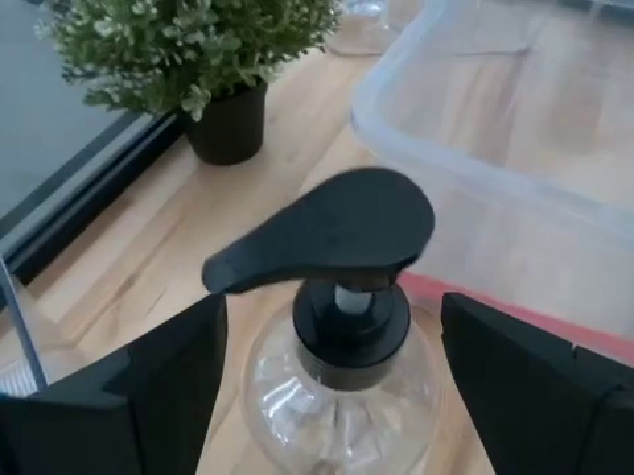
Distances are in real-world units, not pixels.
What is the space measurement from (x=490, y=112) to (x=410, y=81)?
8.39 inches

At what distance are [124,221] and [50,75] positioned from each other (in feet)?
6.63

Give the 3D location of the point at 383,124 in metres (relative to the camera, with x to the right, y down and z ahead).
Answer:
(0.028, -0.047, 0.182)

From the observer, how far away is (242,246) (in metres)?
0.07

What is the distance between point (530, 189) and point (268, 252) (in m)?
0.12

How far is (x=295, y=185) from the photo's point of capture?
0.36m

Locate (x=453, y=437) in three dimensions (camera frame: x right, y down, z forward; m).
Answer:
(0.078, 0.115, 0.247)

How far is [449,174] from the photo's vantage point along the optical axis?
6.56 inches

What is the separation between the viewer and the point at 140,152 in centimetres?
36.3

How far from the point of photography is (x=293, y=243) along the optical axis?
0.240 feet

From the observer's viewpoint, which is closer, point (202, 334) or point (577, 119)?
point (202, 334)

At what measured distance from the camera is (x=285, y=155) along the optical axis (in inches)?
15.06

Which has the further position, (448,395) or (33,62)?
(33,62)

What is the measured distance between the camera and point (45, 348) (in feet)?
0.90

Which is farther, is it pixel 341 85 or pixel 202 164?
pixel 341 85

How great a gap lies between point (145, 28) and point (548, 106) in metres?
0.38

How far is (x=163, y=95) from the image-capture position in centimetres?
25.8
